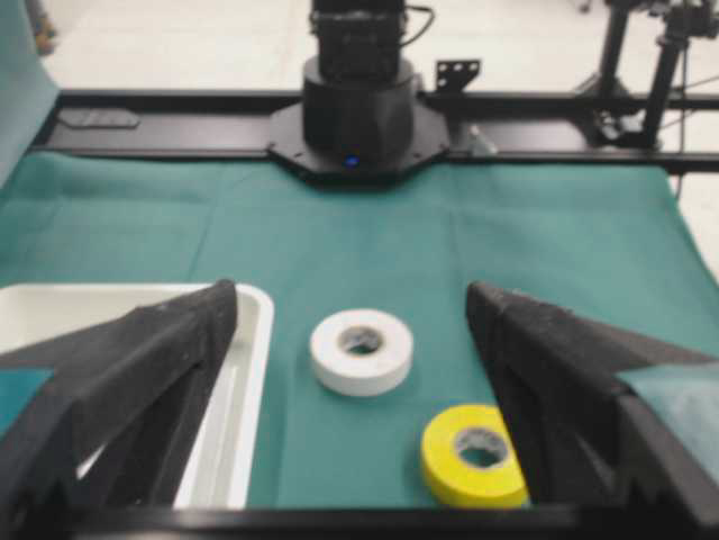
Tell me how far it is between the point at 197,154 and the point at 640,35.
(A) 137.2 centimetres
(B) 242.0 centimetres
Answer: (B)
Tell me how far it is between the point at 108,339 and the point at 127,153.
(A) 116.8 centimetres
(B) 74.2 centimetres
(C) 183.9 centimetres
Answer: (B)
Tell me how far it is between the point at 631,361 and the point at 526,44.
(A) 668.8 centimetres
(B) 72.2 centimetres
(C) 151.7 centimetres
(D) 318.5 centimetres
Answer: (D)
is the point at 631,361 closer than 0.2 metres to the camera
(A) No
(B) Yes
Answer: (B)
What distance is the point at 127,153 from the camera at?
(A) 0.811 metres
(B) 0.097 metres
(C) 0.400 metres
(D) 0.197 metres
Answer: (A)
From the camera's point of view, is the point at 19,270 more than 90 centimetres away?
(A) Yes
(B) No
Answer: (B)
